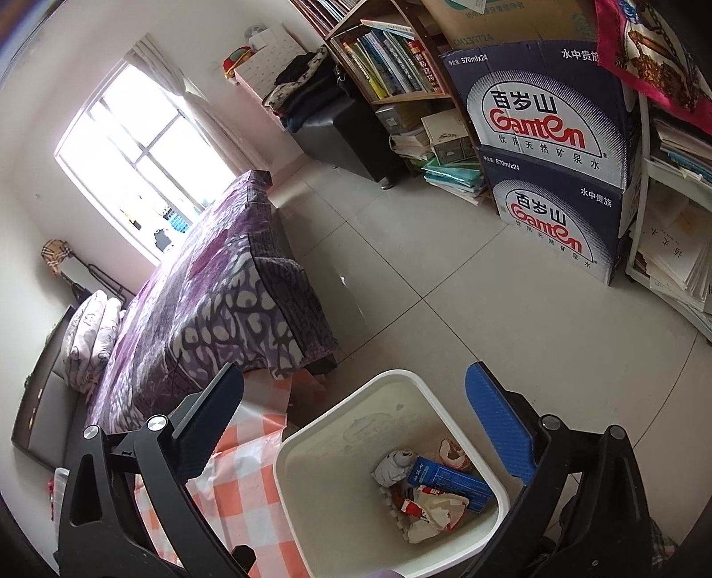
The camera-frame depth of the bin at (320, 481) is 32 cm.
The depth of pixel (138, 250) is 201 cm.
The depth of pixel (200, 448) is 7 cm.
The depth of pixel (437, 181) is 75 cm.
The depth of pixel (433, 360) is 55 cm.
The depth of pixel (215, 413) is 8 cm.
